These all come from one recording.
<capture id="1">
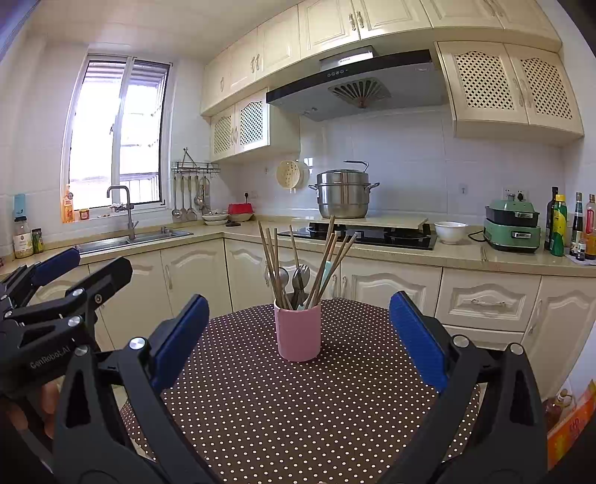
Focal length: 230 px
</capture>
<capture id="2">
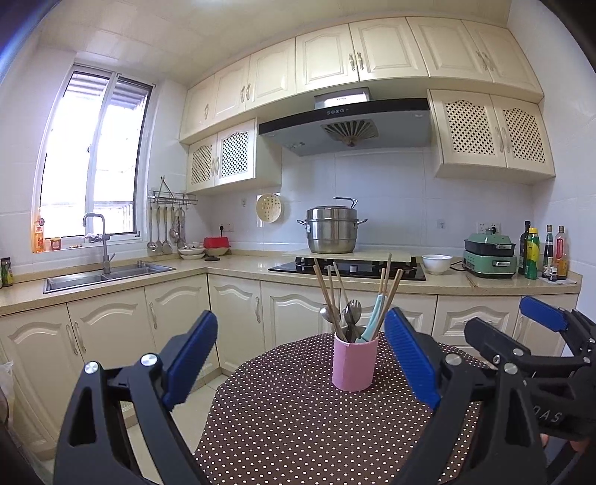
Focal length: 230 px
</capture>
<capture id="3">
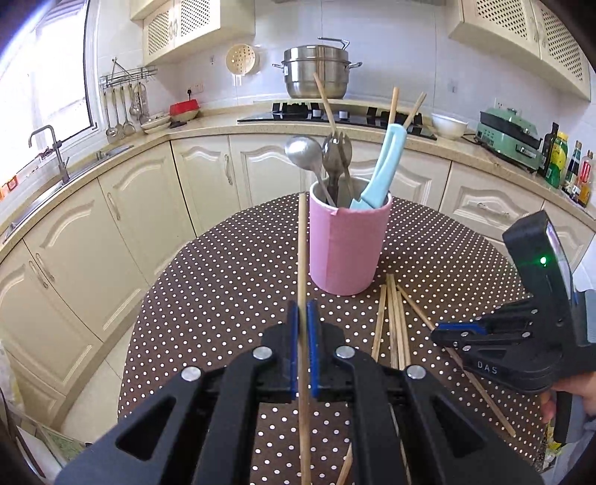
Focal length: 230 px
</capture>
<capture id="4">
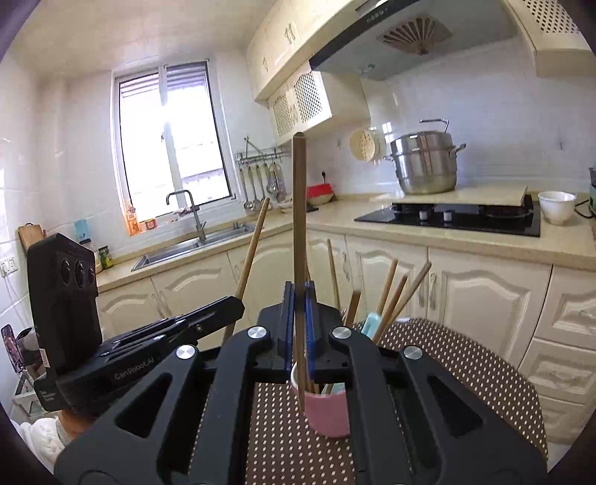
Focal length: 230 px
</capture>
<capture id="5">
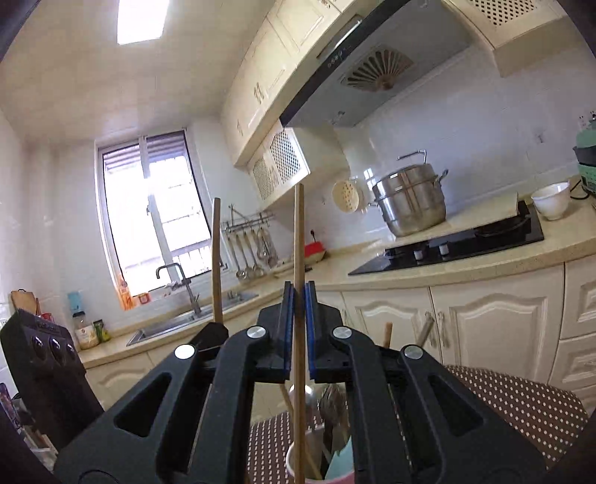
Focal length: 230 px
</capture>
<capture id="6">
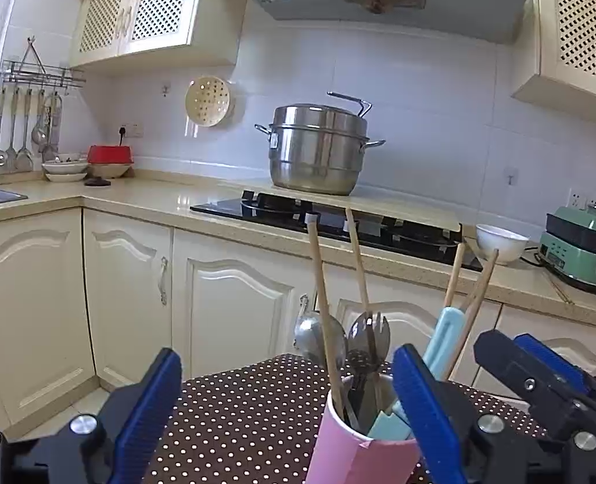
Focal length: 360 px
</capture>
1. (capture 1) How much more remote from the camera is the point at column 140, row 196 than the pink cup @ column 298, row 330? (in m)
Approx. 1.17 metres
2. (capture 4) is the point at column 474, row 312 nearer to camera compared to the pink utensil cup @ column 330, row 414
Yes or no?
No
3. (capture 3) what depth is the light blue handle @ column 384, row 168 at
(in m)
Approx. 0.20 metres
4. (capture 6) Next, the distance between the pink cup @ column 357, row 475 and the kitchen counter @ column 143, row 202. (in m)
Approx. 0.98 metres
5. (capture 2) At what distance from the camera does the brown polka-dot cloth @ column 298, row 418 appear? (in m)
Approx. 0.30 metres
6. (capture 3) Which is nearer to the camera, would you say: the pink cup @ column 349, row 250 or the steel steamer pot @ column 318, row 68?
The pink cup
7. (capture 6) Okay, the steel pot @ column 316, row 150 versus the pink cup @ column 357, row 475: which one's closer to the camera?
The pink cup
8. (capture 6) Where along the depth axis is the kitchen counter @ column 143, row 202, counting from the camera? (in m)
Approx. 1.00 metres
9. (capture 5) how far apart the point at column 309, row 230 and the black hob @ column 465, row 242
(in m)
Approx. 1.44 metres
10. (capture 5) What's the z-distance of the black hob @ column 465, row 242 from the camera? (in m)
Approx. 0.63 metres
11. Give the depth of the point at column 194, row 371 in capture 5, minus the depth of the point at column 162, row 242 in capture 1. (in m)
-1.02 metres
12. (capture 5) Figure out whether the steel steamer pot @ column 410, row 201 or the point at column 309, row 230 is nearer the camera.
The steel steamer pot @ column 410, row 201
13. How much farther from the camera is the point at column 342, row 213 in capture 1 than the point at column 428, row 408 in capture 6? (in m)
1.05 metres
